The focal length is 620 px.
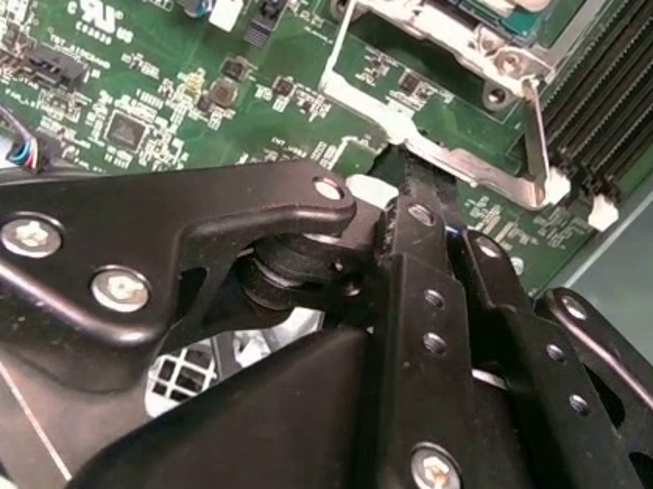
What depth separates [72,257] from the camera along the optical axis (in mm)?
73

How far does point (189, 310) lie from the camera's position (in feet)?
0.318

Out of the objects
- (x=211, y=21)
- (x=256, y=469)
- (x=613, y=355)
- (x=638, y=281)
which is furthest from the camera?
(x=638, y=281)

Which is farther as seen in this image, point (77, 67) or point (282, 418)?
point (77, 67)

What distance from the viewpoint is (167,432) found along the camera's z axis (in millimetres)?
63

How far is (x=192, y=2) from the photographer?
176 mm

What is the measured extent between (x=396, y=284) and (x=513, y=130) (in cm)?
12.9

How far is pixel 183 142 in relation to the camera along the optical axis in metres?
0.214

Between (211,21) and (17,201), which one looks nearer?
(17,201)

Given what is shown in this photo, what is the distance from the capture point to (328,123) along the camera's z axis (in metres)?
0.205

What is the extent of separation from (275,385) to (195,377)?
18.3 centimetres

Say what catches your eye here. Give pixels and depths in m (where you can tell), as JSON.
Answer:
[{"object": "thin metal lever", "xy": [544, 142], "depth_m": 0.189}, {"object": "cpu cover", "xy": [455, 154]}]

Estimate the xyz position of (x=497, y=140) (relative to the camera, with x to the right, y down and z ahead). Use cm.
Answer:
(5.8, -3.5, 20.4)

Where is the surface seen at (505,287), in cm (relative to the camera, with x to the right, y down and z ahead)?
(3.3, 0.8, 11.4)

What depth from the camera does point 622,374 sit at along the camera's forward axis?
4.09 inches

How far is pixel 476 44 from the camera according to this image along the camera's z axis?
181mm

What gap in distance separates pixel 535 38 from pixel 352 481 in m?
0.156

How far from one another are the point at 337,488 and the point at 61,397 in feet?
0.100
